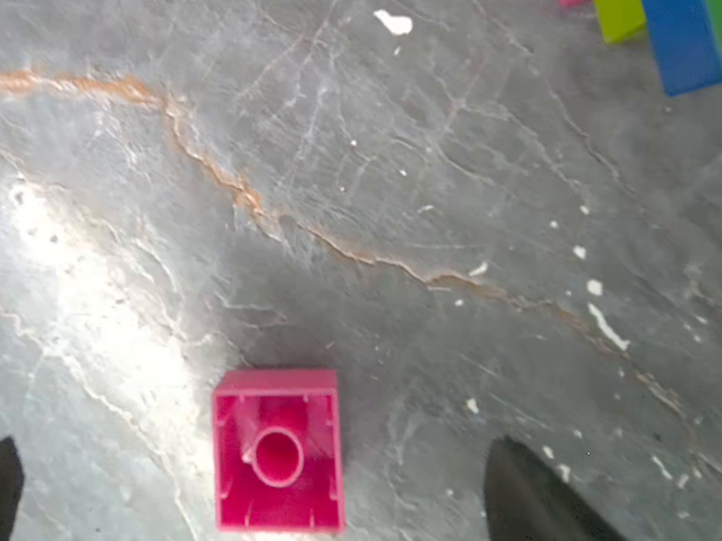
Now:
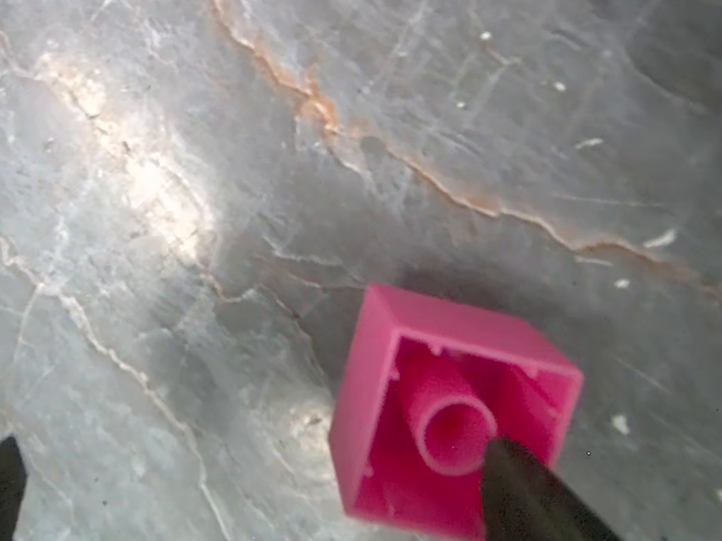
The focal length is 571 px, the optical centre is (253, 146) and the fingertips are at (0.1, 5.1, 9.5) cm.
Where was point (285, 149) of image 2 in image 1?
[227, 228]
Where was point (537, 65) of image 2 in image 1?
[387, 160]
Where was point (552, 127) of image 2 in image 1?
[401, 199]
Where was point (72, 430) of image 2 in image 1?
[70, 468]
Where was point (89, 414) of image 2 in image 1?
[85, 452]
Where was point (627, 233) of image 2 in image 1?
[457, 267]
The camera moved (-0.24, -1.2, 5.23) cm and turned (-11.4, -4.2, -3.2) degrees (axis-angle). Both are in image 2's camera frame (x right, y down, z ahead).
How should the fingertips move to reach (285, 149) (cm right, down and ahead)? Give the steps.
Match in image 1: (227, 228)
Lens distortion: small, but non-square pixels can throw off triangulation
Estimated depth ≈ 12.0 cm
Right of the camera = (x - centre x) × depth / focal length = (285 - 253) × 12.0 / 571 = 0.7 cm
Down from the camera = (y - centre y) × depth / focal length = (149 - 146) × 12.0 / 571 = 0.1 cm
Offset = (right, down, depth) - fingertips = (0.7, 0.1, 12.0) - (0.1, 5.1, 9.5) = (0.6, -5.0, 2.5) cm
Between the fingers? no
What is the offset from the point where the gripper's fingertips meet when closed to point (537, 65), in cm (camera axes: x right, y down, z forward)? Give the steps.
Match in image 1: (387, 160)
Lens distortion: small
Without the rotation = (387, 160) rotated by (11.4, 4.2, 3.2) degrees = (437, 53)
Disparity in x = 437 - 537 = -100 px
Pixels from centre = 437 - 253 = 184 px
Depth = (focal length × move right - pixels from centre × move ahead) / disparity = (571 × (-0.24) - 184 × 5.23) / (-100) = (-137.04 - 962.32) / (-100) = -1099.36 / (-100) = 11.0 cm
Right of the camera ≈ 5.5 cm
Down from the camera ≈ -1.4 cm
Offset = (right, down, depth) - fingertips = (5.5, -1.4, 11.0) - (0.1, 5.1, 9.5) = (5.4, -6.5, 1.5) cm
Between the fingers? no
